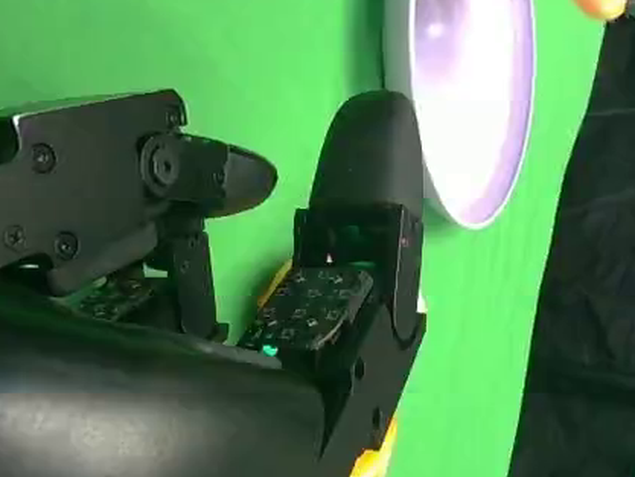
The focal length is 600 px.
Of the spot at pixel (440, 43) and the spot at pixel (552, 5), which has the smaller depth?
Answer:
the spot at pixel (440, 43)
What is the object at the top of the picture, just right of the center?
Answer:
It is a round, white dish with a raised rim, like a shallow bowl or plate.
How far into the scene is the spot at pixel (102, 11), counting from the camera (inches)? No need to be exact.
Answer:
6 in
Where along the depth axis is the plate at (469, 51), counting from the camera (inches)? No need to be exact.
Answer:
13 in
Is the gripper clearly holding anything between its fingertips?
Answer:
No, nothing visible between the fingertips.
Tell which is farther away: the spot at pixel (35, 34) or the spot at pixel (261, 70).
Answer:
the spot at pixel (261, 70)
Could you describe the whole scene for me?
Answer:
A black robotic gripper with exposed screws and a small circuit board reaches over a bright green surface. A pale, rimmed dish sits near its fingertip, and bits of something yellow-orange peek out from behind the gripper. Dark fabric-like material lies beyond the green surface on the right.
